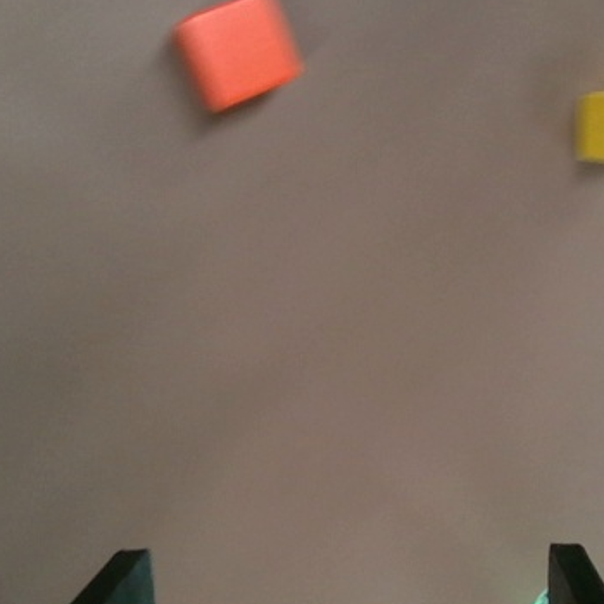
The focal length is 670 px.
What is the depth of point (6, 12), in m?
0.358
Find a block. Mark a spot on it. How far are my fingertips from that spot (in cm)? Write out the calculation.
Where the fingertips would meet: at (355, 559), depth ≈ 16.4 cm
Block: at (237, 44), depth ≈ 37.3 cm
Forward = object depth - fingertip depth = 37.3 - 16.4 = 20.9 cm
Right of the fingertips ≈ -7.9 cm
Down from the fingertips ≈ -20.9 cm
Distance = √(forward² + right² + down²) = √(20.9² + (-7.9)² + (-20.9)²) = 30.6 cm
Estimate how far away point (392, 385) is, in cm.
52.3
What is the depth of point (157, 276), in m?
0.427
